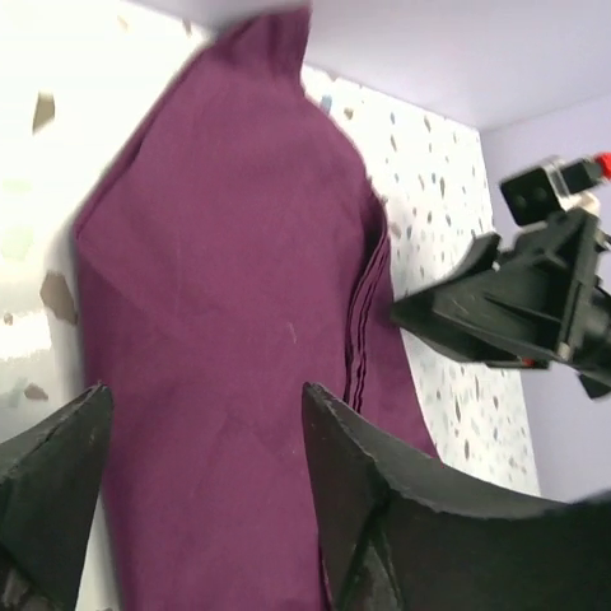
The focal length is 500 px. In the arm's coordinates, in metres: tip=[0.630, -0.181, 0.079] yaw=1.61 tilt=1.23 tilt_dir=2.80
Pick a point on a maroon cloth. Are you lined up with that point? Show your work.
Maroon cloth: pixel (231, 234)
Spot straight below the gripper: (115, 397)
Offset right in the picture ≈ 0.062 m
Offset up in the picture ≈ 0.081 m
Picture right, in the arm's axes = (cos(yaw), sin(yaw)) = (cos(1.61), sin(1.61)) = (-0.039, 0.999)
Picture up, in the arm's axes = (-sin(yaw), cos(yaw)) = (-0.999, -0.039)
Move = offset right · picture right + offset up · picture up = 0.062 · (-0.039, 0.999) + 0.081 · (-0.999, -0.039) = (-0.083, 0.059) m
Goal = tip + move = (0.630, -0.181) + (-0.083, 0.059) = (0.547, -0.122) m
Length of the move = √((-0.083)² + 0.059²) = 0.102 m
Lined up (within 0.02 m)? 0.102 ≥ 0.02, so no
